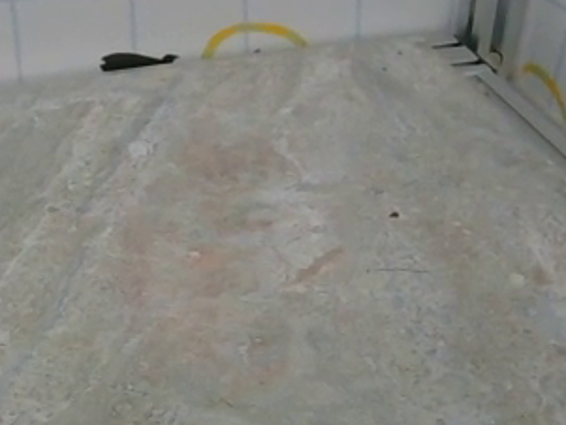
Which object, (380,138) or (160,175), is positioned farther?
(380,138)

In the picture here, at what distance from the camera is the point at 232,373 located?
0.820 ft

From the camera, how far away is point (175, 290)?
11.21 inches

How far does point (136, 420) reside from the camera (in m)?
0.233

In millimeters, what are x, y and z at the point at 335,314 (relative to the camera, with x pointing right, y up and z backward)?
(20, -38, -274)

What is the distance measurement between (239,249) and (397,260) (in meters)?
0.065

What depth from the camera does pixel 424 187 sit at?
344mm

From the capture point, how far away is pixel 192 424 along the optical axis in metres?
0.232

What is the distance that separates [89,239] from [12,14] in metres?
0.213

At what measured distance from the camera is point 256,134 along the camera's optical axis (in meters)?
0.383

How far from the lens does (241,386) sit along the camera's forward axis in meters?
0.245

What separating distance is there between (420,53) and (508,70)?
103 millimetres

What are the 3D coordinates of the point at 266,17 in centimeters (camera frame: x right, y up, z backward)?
(-1.2, 12.9, -49.9)

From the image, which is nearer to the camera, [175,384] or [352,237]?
[175,384]

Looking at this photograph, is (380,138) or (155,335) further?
(380,138)

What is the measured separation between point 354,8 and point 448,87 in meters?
0.120

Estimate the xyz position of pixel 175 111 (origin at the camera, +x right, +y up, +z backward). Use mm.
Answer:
(-58, 54, -402)

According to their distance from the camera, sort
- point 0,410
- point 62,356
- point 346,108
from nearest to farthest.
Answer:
point 0,410
point 62,356
point 346,108

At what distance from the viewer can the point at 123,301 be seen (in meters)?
0.279

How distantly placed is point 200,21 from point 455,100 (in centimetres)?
18.0

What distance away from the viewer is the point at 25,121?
1.298ft

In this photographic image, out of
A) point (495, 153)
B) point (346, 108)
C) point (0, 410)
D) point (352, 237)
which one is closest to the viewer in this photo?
point (0, 410)

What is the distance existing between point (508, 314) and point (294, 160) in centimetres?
13.3
